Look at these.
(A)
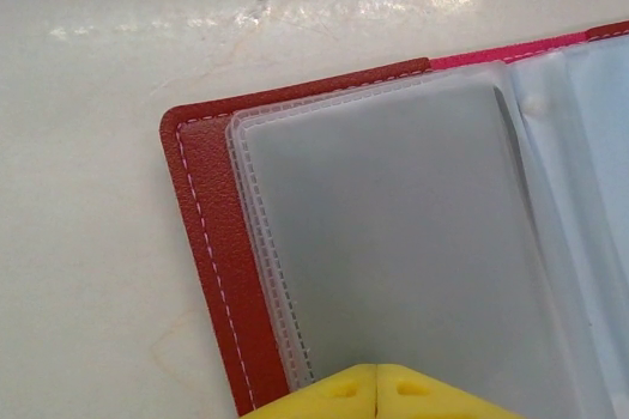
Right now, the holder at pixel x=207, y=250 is 4 cm from the gripper tips.
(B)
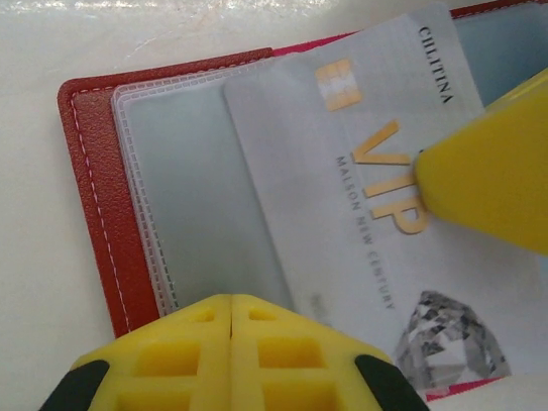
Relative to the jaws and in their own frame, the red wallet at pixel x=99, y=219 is 3 cm left, 2 cm up and 1 cm forward.
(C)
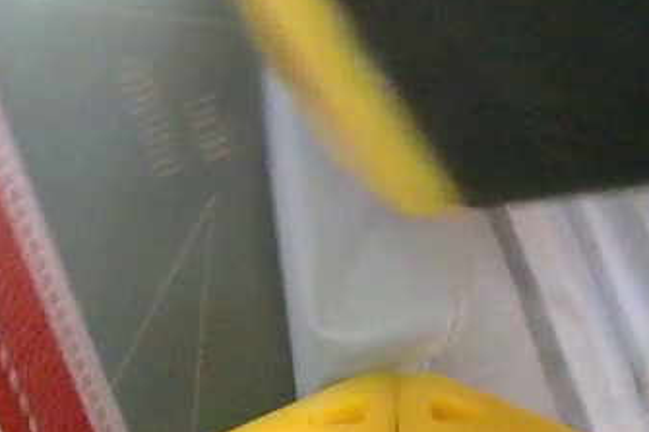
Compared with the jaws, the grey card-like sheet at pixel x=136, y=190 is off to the left.
